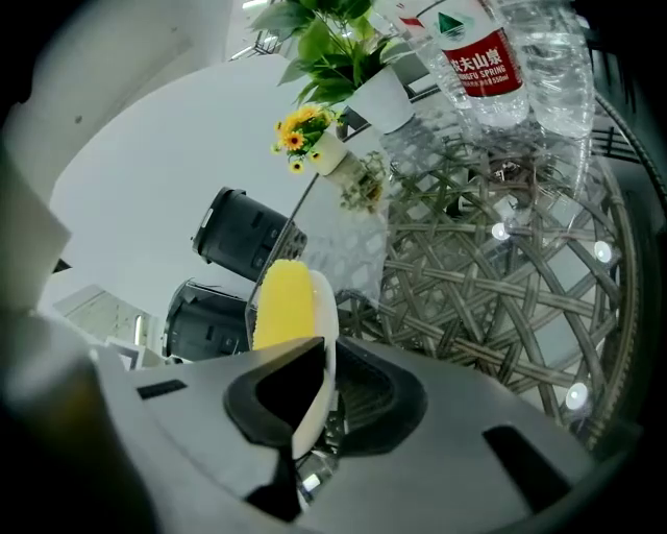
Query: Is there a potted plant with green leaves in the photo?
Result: Yes, a leafy green plant in a white pot stands near the top.
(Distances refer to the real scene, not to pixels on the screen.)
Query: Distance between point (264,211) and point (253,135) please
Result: 1257 mm
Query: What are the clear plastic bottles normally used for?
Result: They are normally used for holding drinking water.
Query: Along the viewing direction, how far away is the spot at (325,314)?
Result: 118 mm
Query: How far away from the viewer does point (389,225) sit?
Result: 167 mm
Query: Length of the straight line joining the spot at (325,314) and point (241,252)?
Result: 1119 mm
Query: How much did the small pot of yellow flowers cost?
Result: The photo doesn't show its price, so I can't tell.
